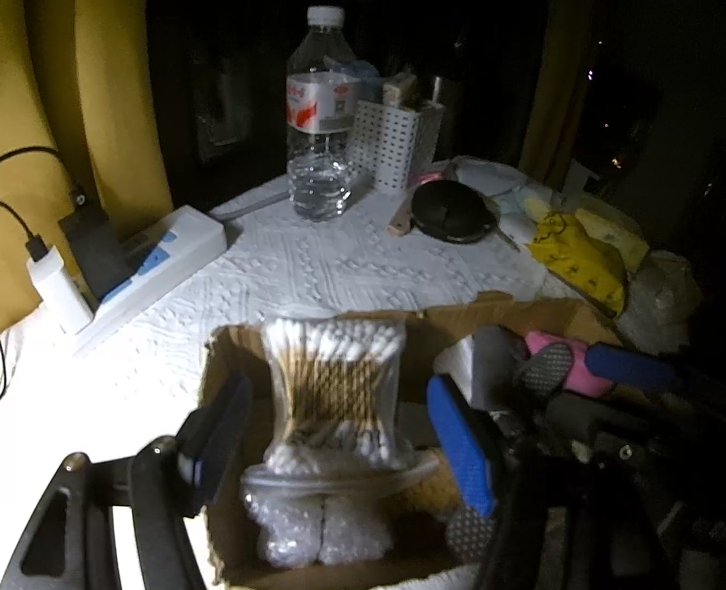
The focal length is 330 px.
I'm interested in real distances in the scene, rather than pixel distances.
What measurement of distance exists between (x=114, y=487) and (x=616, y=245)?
49.2cm

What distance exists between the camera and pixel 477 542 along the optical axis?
0.317ft

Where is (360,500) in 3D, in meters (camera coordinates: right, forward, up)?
(0.001, 0.131, -0.094)

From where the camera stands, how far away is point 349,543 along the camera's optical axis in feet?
0.37

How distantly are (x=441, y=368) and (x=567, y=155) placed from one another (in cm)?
90.2

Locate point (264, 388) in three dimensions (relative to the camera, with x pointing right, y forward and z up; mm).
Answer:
(-61, 195, -59)

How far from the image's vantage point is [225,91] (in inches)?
17.10

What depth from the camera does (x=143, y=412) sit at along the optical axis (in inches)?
7.03

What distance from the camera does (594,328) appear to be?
0.21 meters

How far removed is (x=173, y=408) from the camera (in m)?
0.19

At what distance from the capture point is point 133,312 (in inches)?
8.88

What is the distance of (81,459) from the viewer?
0.183 feet

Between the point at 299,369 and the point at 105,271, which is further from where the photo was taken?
the point at 105,271

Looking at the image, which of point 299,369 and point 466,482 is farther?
point 299,369

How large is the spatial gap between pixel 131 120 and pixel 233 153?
0.937 feet

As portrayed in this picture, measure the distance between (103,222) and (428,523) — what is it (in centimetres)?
28.6

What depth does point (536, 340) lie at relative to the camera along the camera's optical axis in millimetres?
210

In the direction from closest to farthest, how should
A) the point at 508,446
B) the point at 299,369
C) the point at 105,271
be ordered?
the point at 508,446 < the point at 299,369 < the point at 105,271

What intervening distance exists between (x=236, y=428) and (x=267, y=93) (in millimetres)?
539

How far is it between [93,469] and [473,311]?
0.654ft

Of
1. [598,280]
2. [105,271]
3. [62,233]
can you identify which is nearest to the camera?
[62,233]

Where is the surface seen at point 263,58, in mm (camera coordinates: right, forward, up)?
(-150, 410, 377)

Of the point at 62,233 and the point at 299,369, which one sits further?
the point at 62,233
